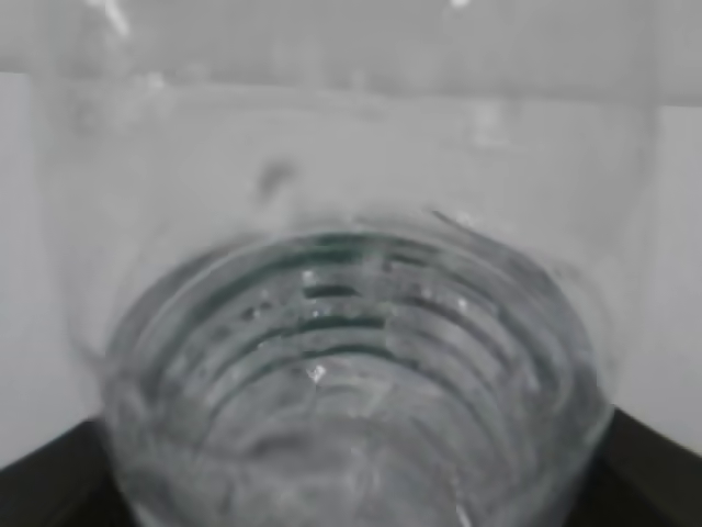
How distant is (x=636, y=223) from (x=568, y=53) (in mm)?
158

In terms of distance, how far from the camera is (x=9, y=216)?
0.793ft

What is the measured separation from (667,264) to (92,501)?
0.716 feet

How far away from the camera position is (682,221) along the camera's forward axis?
0.240 metres

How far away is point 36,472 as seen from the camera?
0.070 metres

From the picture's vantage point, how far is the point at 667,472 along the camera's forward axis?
0.068 metres

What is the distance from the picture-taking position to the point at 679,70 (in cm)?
35.1

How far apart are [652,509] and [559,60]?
0.342 metres

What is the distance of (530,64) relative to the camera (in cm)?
35.4

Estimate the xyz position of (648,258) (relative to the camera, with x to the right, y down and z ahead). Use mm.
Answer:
(119, 6, 219)

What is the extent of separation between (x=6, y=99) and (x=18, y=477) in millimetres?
348

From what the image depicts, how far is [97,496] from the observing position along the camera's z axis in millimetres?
68

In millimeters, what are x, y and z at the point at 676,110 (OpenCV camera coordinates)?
(198, -82, 334)

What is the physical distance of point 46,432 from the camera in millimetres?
156

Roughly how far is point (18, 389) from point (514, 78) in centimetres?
32.1

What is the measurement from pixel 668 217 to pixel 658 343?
8.2 centimetres

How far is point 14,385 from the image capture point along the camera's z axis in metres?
0.169

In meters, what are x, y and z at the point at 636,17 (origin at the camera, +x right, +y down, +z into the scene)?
(0.176, -0.141, 0.337)
